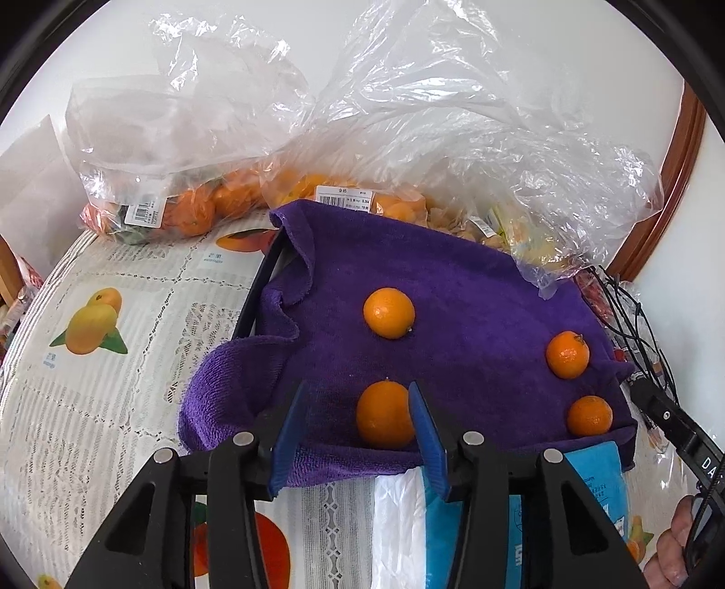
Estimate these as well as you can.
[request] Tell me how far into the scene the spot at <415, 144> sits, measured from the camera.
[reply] It's roughly 7.9in from the lens.
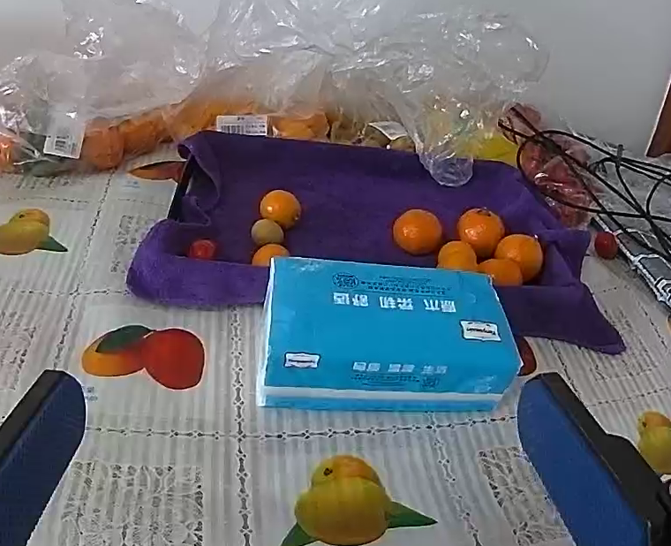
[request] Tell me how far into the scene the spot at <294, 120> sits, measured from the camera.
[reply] It's roughly 21.4in from the lens.
